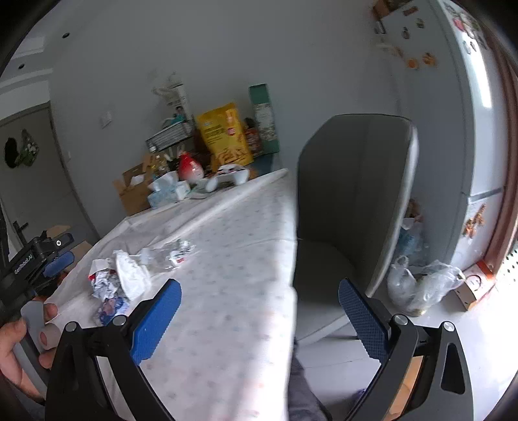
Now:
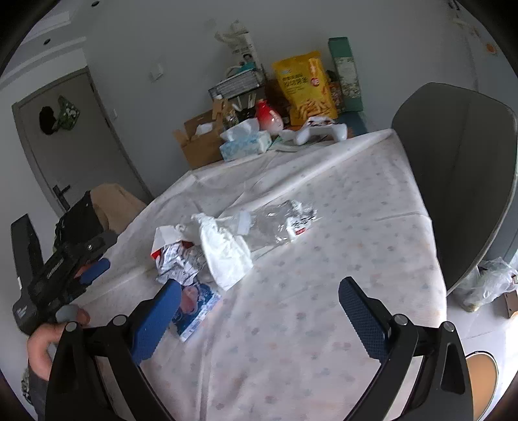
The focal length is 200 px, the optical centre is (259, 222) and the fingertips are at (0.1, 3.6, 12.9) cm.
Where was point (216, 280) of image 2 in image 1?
[125, 293]
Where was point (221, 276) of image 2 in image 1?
[128, 291]
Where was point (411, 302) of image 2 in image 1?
[245, 304]
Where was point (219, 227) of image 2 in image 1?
[130, 259]
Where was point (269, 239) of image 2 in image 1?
[162, 267]
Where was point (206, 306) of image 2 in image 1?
[119, 309]
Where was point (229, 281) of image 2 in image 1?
[134, 294]
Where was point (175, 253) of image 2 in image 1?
[104, 277]
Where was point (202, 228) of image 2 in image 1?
[117, 259]
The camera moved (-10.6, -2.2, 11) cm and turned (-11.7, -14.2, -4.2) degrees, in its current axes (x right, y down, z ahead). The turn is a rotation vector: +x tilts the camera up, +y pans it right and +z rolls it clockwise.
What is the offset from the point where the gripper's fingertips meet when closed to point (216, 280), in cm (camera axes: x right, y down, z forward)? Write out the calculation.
Same point in image 1: (125, 293)
Lens distortion: too large to triangulate
Estimated depth ≈ 21.5 cm
Right of the camera ≈ -4.8 cm
Down from the camera ≈ 6.5 cm
Offset = (right, down, depth) − fingertips = (-4.8, 6.5, 21.5) − (0.1, 3.6, 12.9) = (-4.9, 2.9, 8.6) cm
Between the fingers? no
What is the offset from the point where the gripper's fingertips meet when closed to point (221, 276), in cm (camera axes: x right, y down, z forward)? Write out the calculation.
Same point in image 1: (128, 291)
Lens distortion: too large to triangulate
Estimated depth ≈ 21.9 cm
Right of the camera ≈ -4.3 cm
Down from the camera ≈ 6.2 cm
Offset = (right, down, depth) − fingertips = (-4.3, 6.2, 21.9) − (0.1, 3.6, 12.9) = (-4.4, 2.6, 9.0) cm
Between the fingers? no
